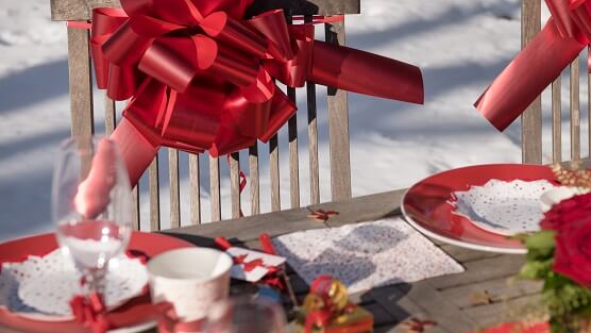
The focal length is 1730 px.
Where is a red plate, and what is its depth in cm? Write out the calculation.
Pixel: (453, 225)
Edges: (406, 219), (555, 181)
Apparent size = sqrt((555 - 406)^2 + (219 - 181)^2) = 154 px
Real size: about 16.9 cm
Distance from the camera = focal length * real size / apparent size = 1730 * 16.9 / 154 = 189.9 cm
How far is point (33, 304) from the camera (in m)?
1.67
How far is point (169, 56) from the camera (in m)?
1.99
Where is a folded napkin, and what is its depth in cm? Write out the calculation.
Pixel: (365, 254)
Edges: (275, 248), (462, 269)
Apparent size = sqrt((462 - 275)^2 + (269 - 248)^2) = 188 px
Real size: about 19.8 cm
Distance from the camera = focal length * real size / apparent size = 1730 * 19.8 / 188 = 182.2 cm
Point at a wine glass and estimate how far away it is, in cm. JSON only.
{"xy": [94, 251], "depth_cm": 155.3}
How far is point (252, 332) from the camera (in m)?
1.32
